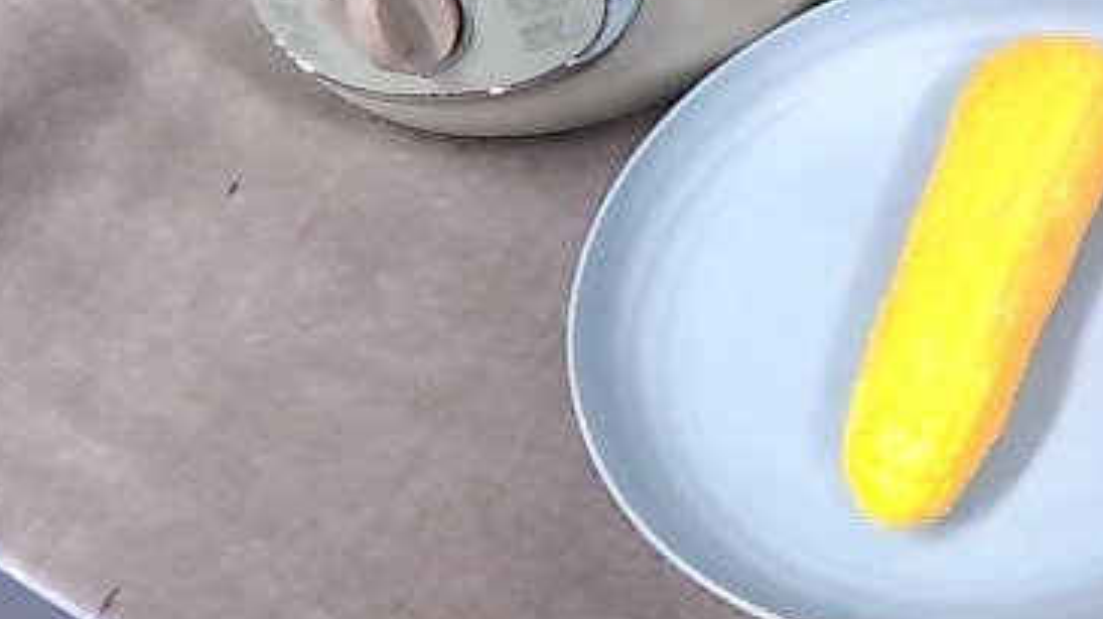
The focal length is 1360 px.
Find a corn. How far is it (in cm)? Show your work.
Position in the image: (1022, 170)
Edge pixels: (880, 522), (1074, 36)
Size in the image = √((1074 - 880)² + (522 - 36)²) = 523 px
True size ≈ 12.9 cm
Distance from the camera = focal length × true size / size in the image = 1360 × 12.9 / 523 = 33.5 cm
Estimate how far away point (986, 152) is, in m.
0.326
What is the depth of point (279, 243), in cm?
46.5
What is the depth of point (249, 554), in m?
0.408
